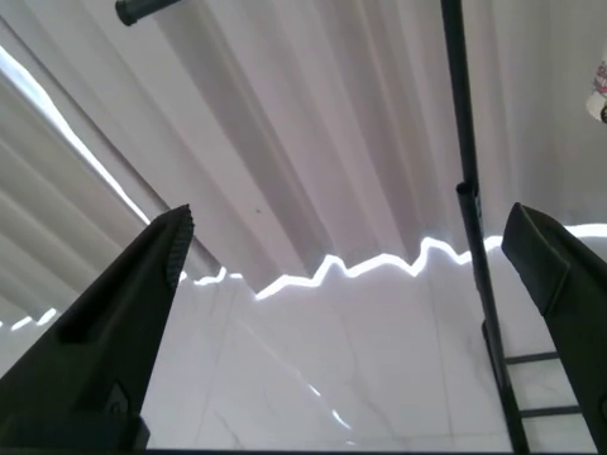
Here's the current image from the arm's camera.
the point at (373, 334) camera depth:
1.28 m.
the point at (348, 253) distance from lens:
1.43 m.
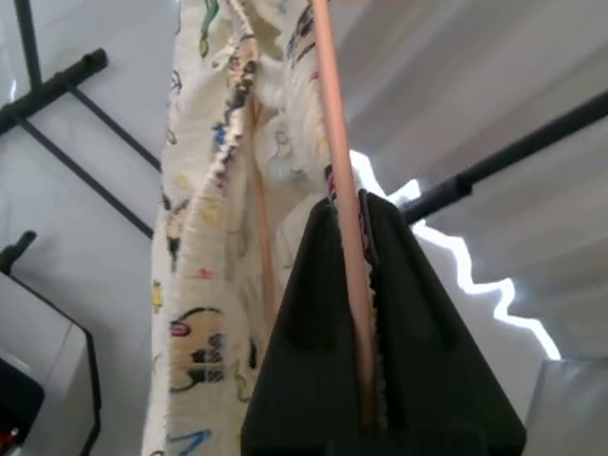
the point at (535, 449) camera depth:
1.35 m.
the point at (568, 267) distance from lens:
1.16 m.
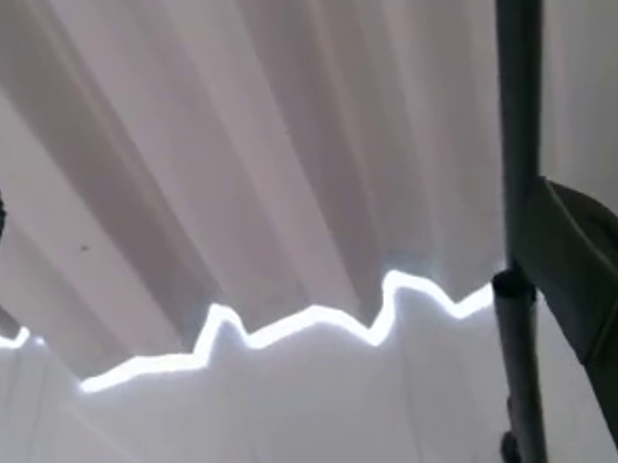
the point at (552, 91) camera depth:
1.01 m.
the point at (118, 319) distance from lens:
1.27 m.
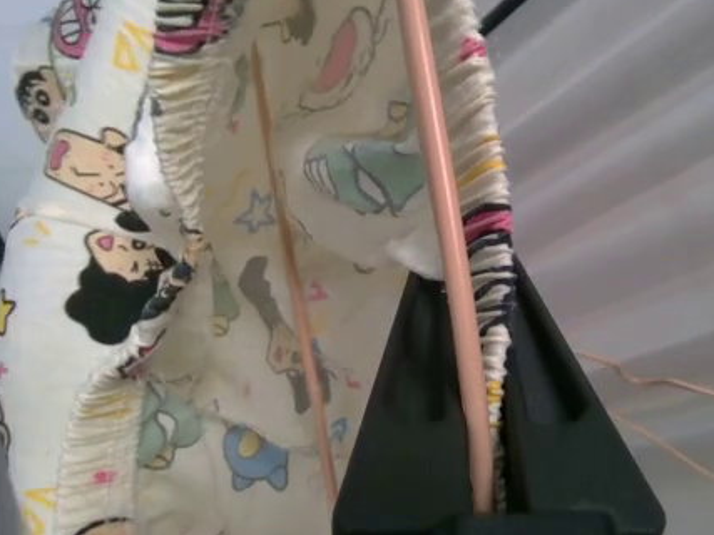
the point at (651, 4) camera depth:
1.00 m.
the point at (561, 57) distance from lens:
1.18 m.
